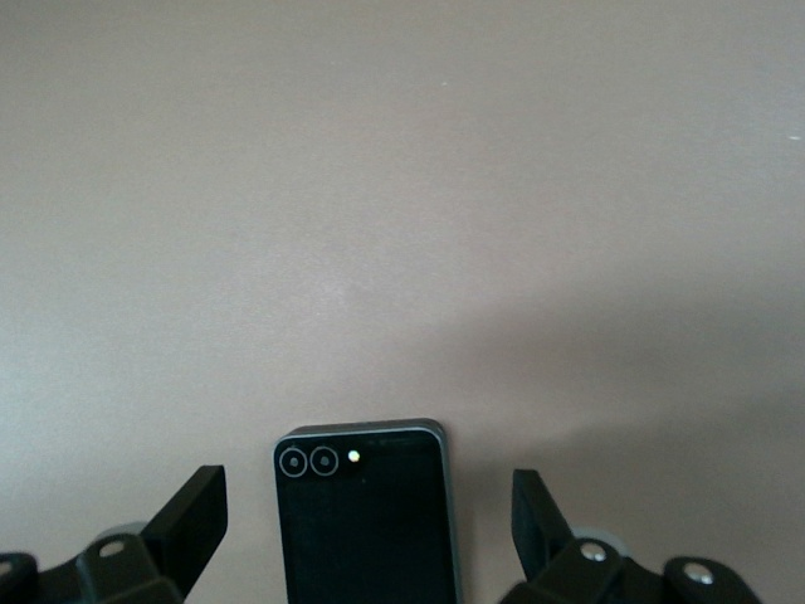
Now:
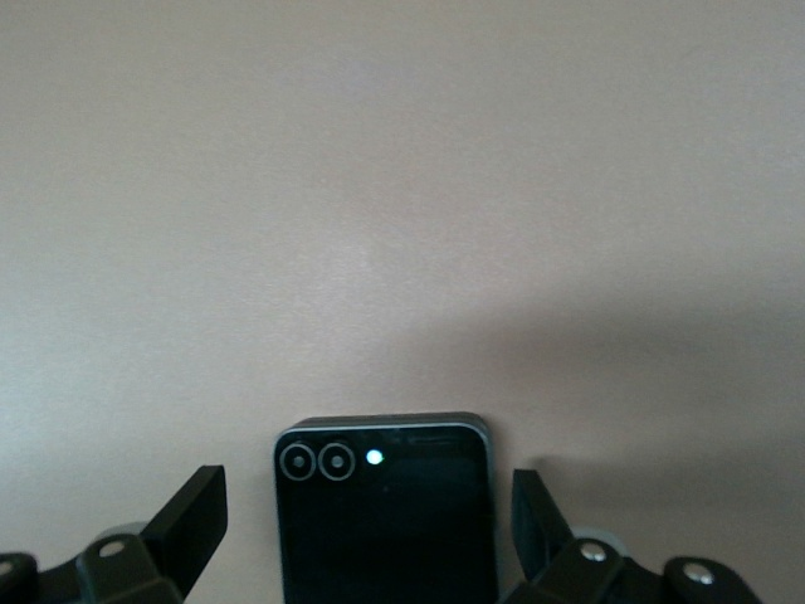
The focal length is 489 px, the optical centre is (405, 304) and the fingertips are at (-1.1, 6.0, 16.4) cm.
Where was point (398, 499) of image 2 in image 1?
[373, 489]
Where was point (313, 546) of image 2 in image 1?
[307, 529]
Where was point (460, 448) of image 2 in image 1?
[421, 448]
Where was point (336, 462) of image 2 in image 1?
[324, 461]
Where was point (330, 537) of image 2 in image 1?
[320, 522]
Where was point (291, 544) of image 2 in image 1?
[289, 528]
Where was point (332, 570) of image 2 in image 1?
[323, 548]
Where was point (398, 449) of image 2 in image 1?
[372, 450]
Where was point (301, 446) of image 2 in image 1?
[295, 449]
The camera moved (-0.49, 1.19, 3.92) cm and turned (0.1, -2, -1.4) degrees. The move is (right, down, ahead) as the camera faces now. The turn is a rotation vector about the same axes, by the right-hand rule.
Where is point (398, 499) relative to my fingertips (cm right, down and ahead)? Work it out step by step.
Match in image 1: (373, 489)
Lens distortion: small, but there's too little parallax to triangulate reliably
Estimated depth ≈ 15.5 cm
Right of the camera = (x − centre x) × depth / focal length = (398 − 405) × 15.5 / 489 = -0.2 cm
Down from the camera = (y − centre y) × depth / focal length = (499 − 304) × 15.5 / 489 = 6.2 cm
From the fingertips = (right, down, depth) − fingertips = (-0.2, 6.2, 15.5) − (-1.1, 6.0, 16.4) = (0.9, 0.2, -0.9) cm
Between the fingers? yes
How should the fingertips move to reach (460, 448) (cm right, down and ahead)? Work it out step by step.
Match in image 1: (421, 448)
Lens distortion: small
Corrected for the turn = (421, 448) rotated by (-0.1, 2, 1.4) degrees = (435, 450)
Parallax in x = 435 − 460 = -25 px
Pixels from centre = 435 − 405 = 30 px
Depth = (focal length × move right − pixels from centre × move ahead) / parallax = (489 × (-0.49) − 30 × 3.92) / (-25) = (-239.61 − 117.6) / (-25) = -357.21 / (-25) = 14.3 cm
Right of the camera = (x − centre x) × depth / focal length = (460 − 405) × 14.3 / 489 = 1.6 cm
Down from the camera = (y − centre y) × depth / focal length = (448 − 304) × 14.3 / 489 = 4.2 cm
From the fingertips = (right, down, depth) − fingertips = (1.6, 4.2, 14.3) − (-1.1, 6.0, 16.4) = (2.7, -1.8, -2.1) cm
Between the fingers? no
